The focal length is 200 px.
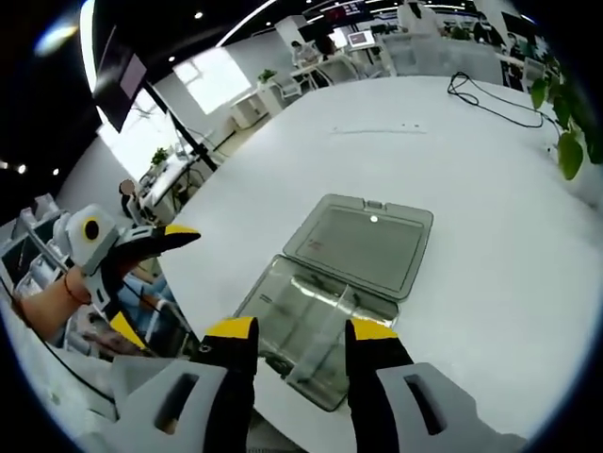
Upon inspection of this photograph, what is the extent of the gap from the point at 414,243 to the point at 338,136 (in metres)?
0.375

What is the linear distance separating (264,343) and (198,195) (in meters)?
0.632

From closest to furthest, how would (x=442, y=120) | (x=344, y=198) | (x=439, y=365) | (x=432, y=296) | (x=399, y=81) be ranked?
(x=439, y=365), (x=432, y=296), (x=344, y=198), (x=442, y=120), (x=399, y=81)

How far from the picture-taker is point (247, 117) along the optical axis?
4014mm

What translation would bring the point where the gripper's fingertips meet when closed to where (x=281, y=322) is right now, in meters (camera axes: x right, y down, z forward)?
(-0.031, 0.055, 0.110)

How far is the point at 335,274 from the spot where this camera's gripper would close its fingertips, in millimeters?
91

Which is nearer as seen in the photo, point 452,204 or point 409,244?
point 409,244

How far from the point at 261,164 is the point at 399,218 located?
17.70 inches

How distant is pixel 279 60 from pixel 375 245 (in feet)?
22.058

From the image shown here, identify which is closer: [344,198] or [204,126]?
[344,198]

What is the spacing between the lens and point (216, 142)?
14.136 feet

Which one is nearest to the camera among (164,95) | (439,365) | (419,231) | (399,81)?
(439,365)

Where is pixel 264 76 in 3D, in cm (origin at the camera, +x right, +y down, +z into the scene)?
(-77.9, -314.4, 313.7)

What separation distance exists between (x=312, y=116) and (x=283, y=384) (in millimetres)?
770

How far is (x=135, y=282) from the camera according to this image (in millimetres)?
647

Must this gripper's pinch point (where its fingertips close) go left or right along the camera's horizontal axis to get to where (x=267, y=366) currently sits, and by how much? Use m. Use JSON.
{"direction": "left", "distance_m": 0.048}

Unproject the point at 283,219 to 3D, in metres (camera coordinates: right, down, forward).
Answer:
(-0.035, -0.021, 0.358)

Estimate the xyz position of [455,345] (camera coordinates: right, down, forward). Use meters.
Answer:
(0.152, 0.114, 0.129)

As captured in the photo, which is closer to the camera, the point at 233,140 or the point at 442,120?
the point at 442,120

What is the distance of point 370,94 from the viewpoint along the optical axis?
591 millimetres

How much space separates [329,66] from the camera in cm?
152.2

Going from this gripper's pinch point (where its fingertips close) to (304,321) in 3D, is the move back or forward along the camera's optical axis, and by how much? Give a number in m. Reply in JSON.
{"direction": "forward", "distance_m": 0.099}

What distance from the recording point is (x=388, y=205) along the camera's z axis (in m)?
0.235

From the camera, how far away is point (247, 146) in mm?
757

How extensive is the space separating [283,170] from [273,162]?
0.240 ft

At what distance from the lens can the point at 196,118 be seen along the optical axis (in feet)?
12.360

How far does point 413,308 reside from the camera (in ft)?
0.582
